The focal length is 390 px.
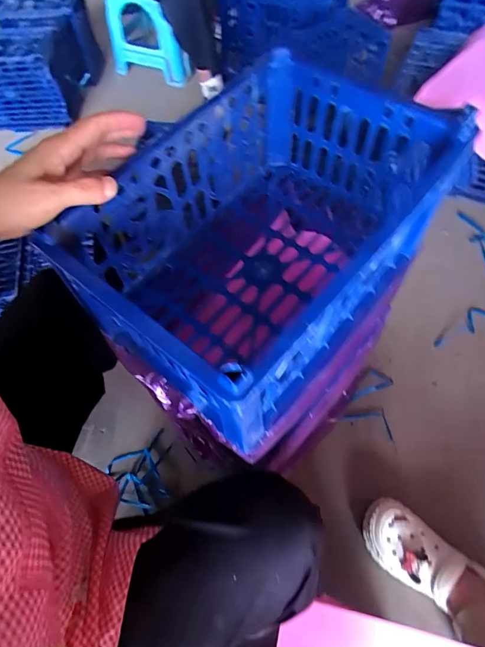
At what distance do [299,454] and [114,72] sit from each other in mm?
1580

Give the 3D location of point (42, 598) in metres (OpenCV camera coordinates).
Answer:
(-0.131, 0.180, 0.247)

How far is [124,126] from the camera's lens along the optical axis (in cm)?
32.5

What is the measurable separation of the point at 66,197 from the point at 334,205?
0.322 meters

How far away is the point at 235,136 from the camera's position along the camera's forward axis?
44.5 centimetres

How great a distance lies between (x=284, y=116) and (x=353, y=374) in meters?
0.364

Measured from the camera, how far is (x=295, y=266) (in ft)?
1.486

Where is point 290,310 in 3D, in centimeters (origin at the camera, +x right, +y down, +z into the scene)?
(5.1, -1.3, 42.1)

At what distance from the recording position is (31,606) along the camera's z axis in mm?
235

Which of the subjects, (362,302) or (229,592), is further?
(362,302)

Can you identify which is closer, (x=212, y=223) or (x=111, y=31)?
(x=212, y=223)

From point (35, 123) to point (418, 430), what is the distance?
1.482 m

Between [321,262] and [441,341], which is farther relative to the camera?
[441,341]

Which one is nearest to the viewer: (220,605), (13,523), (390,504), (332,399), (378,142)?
(13,523)

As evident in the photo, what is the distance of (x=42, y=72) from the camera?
1198 mm

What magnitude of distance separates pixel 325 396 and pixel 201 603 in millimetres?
305

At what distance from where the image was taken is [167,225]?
0.449 m

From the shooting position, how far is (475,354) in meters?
0.885

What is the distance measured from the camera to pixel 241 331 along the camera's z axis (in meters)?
0.419

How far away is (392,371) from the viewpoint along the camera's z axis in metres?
0.875

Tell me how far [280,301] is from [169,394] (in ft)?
0.514

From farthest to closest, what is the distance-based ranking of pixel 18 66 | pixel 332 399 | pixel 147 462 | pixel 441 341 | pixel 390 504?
pixel 18 66, pixel 441 341, pixel 147 462, pixel 390 504, pixel 332 399

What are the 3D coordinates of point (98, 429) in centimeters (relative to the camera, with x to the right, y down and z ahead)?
(-31.5, 23.3, 84.5)
